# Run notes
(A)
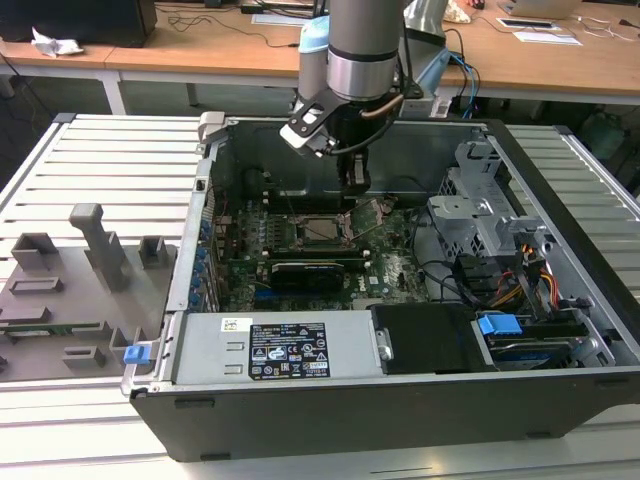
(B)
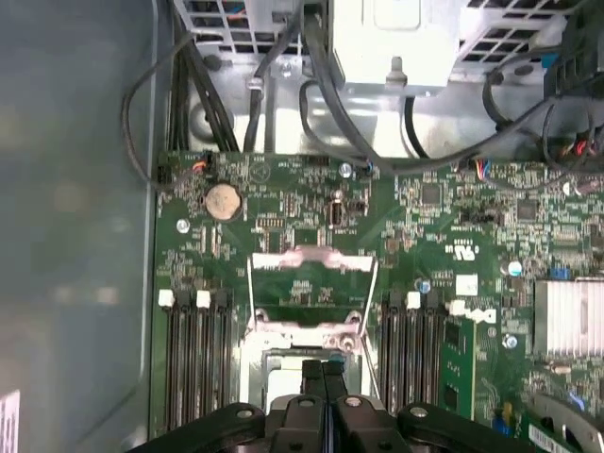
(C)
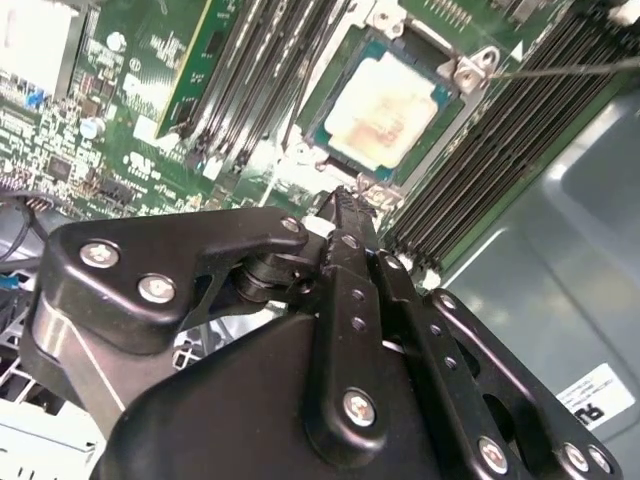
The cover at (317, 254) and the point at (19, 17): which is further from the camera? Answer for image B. The cover at (317, 254) is the farther one.
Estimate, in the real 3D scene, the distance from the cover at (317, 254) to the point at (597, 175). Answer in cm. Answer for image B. Estimated: 17 cm.
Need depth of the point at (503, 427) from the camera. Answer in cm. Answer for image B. About 21 cm.
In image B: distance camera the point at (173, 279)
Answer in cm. Looks like 22 cm.
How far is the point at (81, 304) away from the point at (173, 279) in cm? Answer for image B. About 7 cm apart.
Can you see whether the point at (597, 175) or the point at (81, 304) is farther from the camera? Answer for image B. The point at (597, 175) lies farther out.
